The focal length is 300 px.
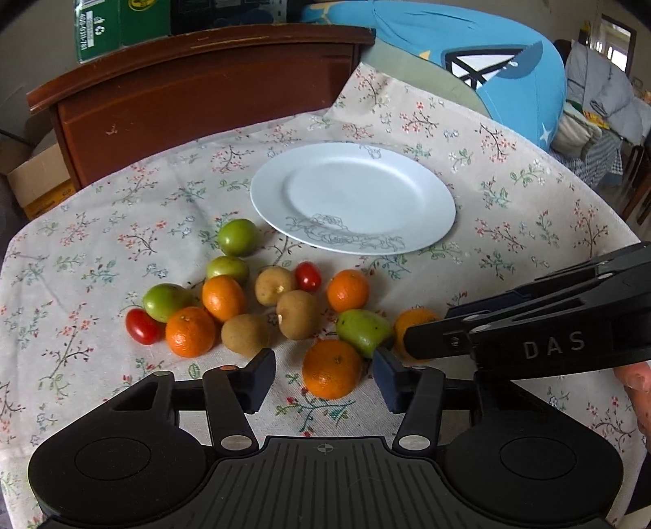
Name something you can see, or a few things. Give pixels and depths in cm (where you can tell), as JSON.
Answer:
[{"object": "blue cushion", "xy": [467, 53], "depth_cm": 26.9}, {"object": "empty white plate", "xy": [351, 197], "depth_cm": 29.6}, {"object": "dark wooden cabinet", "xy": [195, 85], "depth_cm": 29.9}, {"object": "floral tablecloth", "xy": [508, 195], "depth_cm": 31.7}, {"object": "green carton", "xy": [114, 24]}]

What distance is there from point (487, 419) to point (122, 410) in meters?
0.10

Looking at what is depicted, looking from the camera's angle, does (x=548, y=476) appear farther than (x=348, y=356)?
No

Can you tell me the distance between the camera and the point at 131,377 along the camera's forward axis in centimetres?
16.1

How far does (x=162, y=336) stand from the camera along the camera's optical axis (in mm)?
185

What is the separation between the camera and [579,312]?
62 mm

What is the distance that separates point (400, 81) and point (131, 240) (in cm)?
41.3

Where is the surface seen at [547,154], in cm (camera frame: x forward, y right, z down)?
(26.5, 26.0, -15.0)

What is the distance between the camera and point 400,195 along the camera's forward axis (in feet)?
1.00

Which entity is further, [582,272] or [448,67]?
[448,67]

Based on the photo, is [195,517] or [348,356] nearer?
[195,517]

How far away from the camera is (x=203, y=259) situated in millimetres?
232

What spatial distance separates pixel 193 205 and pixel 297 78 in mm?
258

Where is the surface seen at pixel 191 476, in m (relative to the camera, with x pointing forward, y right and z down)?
(0.045, -0.026, 0.037)

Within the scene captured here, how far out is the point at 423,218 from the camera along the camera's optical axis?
27.4cm

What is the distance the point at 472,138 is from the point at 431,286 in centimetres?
23.5

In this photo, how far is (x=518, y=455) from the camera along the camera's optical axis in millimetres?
47

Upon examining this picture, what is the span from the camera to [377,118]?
0.42 m
